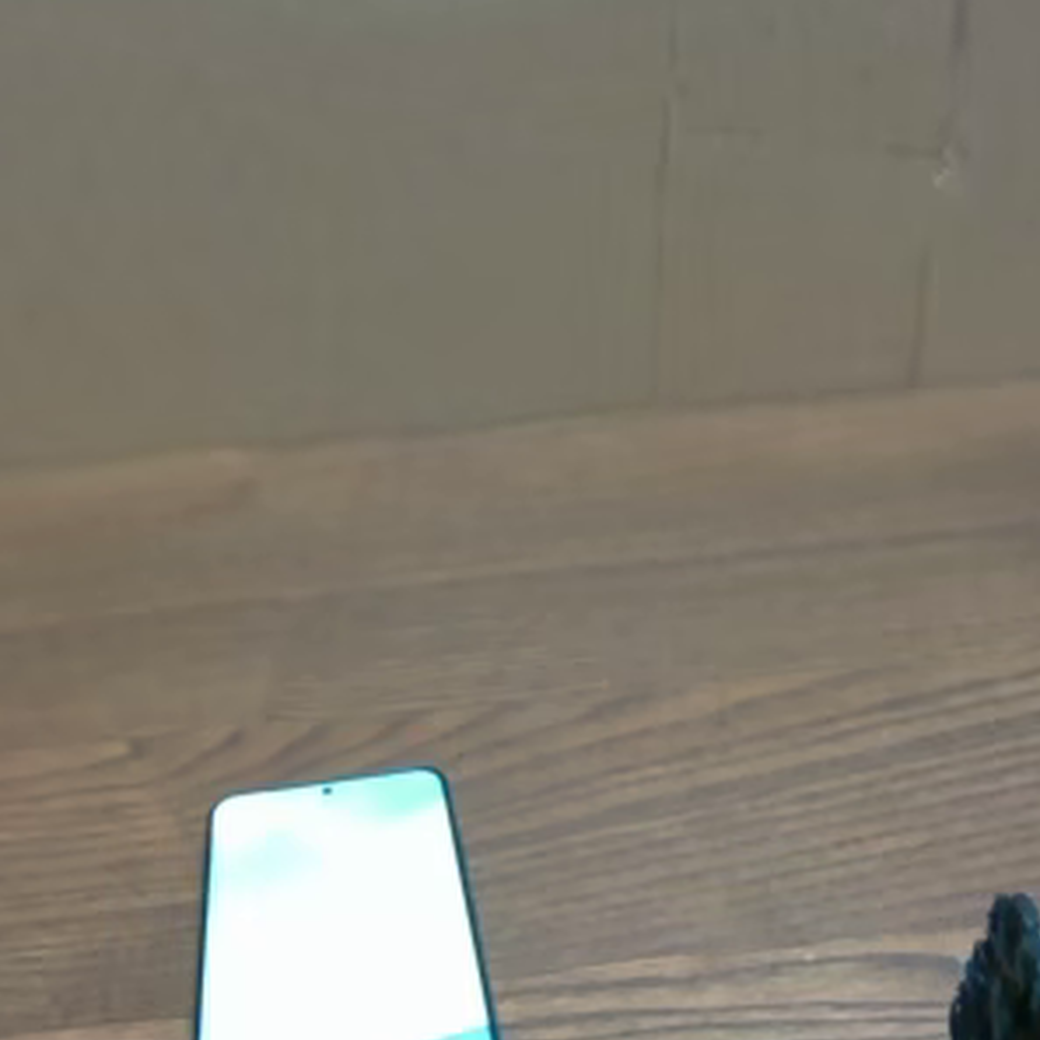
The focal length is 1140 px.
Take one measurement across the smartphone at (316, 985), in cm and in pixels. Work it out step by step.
Real size ~ 7.4 cm
Edges: (201, 985), (484, 985)
Size in the image = 484 - 201 = 283 px
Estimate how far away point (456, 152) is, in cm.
56.5
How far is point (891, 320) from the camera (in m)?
0.621
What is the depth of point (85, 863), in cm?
35.3
